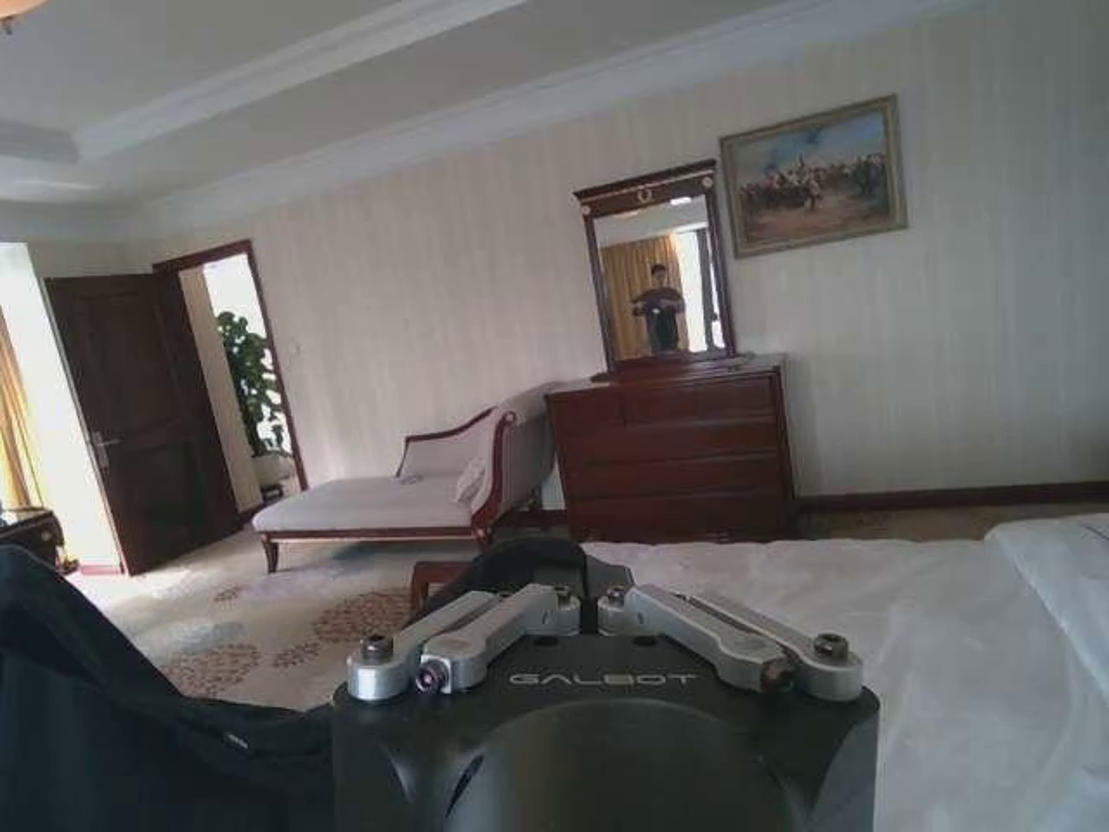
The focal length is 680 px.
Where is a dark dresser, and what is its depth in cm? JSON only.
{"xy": [671, 455], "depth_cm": 332.3}
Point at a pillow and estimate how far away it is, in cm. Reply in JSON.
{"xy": [472, 475], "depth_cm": 357.3}
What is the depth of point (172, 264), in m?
4.72
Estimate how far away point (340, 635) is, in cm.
311.0
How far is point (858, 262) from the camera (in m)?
3.27
